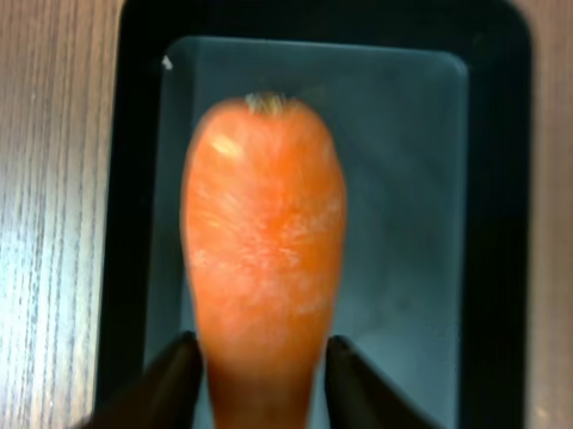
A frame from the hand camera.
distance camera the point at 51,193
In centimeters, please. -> Roughly 19.9 centimeters.
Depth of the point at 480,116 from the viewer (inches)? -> Roughly 8.3 inches.
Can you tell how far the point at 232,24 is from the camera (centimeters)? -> Roughly 20.3 centimeters.
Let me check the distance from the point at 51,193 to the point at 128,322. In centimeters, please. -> They're about 8.1 centimeters apart.
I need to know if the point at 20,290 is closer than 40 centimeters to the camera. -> yes
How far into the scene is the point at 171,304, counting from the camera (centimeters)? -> About 19.8 centimeters from the camera.
